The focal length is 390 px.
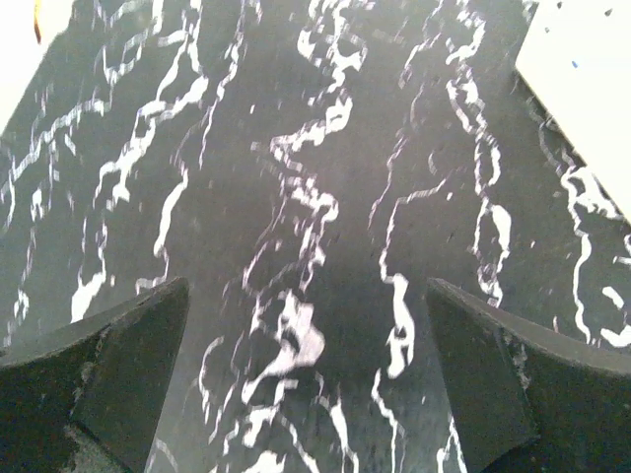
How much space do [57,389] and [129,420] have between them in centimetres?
3.5

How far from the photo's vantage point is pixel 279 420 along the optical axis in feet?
0.610

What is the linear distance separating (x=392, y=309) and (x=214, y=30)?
10.32 inches

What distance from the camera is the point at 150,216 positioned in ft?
0.789

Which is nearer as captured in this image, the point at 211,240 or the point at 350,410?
the point at 350,410

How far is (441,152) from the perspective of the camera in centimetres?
24.3

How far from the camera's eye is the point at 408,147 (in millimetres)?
247

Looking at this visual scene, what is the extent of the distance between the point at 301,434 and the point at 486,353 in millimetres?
116

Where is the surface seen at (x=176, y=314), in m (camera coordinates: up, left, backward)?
(-0.027, 0.047, -0.138)

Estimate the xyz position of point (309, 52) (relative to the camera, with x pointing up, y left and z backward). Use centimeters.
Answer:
(14.2, -0.1, -29.0)

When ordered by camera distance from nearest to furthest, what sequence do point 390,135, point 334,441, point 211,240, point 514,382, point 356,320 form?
point 514,382, point 334,441, point 356,320, point 211,240, point 390,135

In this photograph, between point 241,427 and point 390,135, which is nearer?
point 241,427

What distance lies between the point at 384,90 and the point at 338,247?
4.89 inches

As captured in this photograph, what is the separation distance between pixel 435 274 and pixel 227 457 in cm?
14.0

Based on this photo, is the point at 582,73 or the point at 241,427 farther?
the point at 582,73

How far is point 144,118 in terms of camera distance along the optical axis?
275 millimetres

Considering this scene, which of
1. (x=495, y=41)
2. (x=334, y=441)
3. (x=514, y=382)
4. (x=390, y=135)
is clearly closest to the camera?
(x=514, y=382)

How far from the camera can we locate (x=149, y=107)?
0.918 ft

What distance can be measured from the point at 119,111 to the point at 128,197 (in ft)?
0.253

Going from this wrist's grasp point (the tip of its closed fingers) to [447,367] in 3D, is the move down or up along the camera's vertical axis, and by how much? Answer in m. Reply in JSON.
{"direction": "down", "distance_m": 0.024}

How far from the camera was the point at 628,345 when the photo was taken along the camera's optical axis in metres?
0.187

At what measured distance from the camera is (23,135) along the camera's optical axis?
27.8 centimetres

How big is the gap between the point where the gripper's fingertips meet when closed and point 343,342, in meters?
0.063

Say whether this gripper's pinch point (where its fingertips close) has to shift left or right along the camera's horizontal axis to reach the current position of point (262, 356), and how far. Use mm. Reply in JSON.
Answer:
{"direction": "left", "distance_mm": 23}

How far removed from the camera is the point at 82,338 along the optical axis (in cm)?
8.6

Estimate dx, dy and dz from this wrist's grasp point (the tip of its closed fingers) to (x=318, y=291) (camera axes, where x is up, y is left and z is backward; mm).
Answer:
(-9, -7, -62)

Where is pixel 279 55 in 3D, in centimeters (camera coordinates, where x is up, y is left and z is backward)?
(14.0, 2.2, -29.1)
